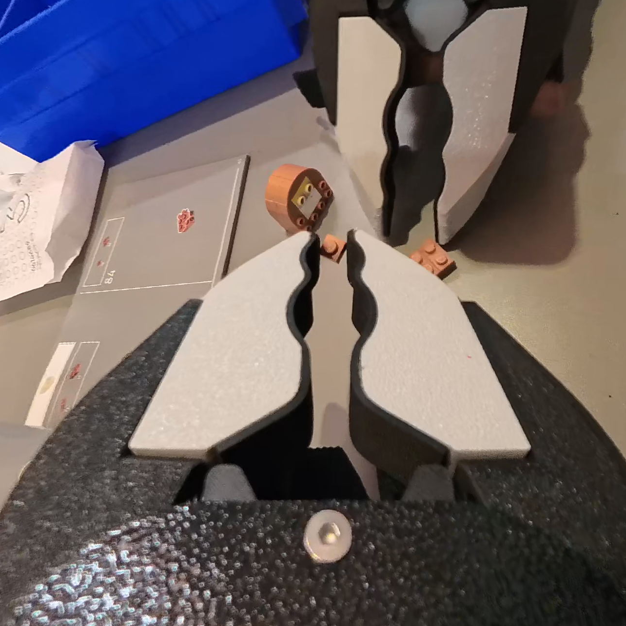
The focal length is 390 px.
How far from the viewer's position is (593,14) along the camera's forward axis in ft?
0.602

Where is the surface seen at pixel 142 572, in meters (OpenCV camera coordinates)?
(-0.020, 0.029, 0.051)

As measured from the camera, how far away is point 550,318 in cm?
15.2

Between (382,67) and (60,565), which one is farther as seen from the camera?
(382,67)

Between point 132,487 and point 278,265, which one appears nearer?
point 132,487

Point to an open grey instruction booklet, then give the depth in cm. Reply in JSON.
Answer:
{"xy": [170, 221], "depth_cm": 26.9}

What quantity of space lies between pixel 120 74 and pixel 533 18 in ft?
0.912

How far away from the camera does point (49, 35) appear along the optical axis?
0.797 feet

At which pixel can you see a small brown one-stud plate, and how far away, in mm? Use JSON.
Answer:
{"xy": [333, 250], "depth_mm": 144}

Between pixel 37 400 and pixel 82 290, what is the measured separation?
0.074 meters

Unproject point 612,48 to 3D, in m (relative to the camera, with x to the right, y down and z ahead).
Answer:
(0.149, -0.132, 0.173)

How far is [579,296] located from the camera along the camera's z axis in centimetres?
15.0

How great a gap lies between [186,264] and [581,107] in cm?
23.1

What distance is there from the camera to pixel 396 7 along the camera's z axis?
13.5 cm

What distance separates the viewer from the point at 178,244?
25.8 centimetres

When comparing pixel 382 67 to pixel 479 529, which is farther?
pixel 382 67

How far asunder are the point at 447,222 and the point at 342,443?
10.5 cm

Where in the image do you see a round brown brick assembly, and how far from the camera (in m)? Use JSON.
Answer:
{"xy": [297, 201], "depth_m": 0.200}

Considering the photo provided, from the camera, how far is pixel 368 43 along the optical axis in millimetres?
142

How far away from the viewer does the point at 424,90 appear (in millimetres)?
216
